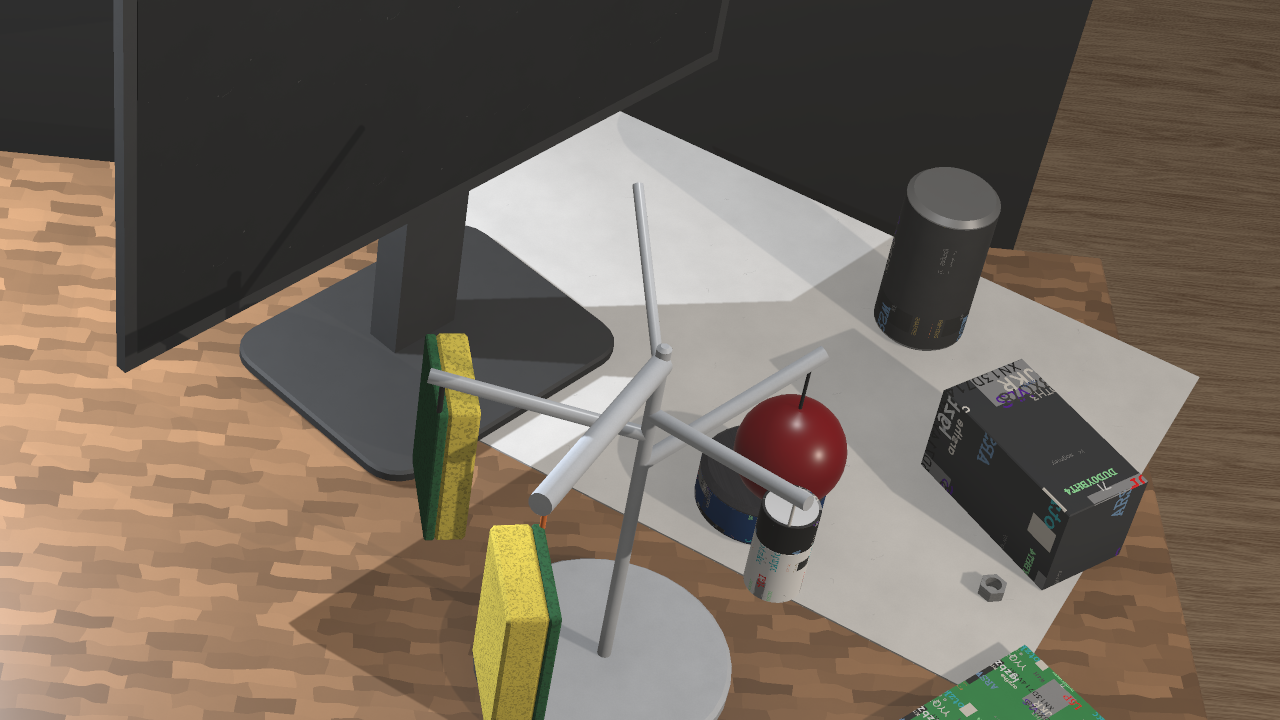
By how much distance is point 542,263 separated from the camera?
1.767m

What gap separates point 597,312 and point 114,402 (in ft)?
1.130

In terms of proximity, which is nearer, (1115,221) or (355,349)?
(355,349)

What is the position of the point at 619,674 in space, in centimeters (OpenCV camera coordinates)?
(-1.2, 19.0, 148.4)

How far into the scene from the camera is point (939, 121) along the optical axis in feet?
6.797

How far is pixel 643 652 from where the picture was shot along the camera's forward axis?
1.499m

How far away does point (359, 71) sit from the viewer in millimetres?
1438

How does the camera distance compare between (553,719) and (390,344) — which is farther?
(390,344)

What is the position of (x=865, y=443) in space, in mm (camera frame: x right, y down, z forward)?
(154, 57, 1678)

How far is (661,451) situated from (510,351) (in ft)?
1.062

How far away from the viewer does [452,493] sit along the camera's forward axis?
141.9 cm

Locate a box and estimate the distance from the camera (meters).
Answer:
(1033, 473), 1.575 meters

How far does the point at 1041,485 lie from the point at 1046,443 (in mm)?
40

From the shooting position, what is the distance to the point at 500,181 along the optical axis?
182.8cm

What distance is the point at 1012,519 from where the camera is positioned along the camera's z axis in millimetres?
1602

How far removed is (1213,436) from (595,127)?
44.90 inches

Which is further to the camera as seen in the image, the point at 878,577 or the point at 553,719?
the point at 878,577

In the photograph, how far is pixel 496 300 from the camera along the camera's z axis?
171.7 centimetres
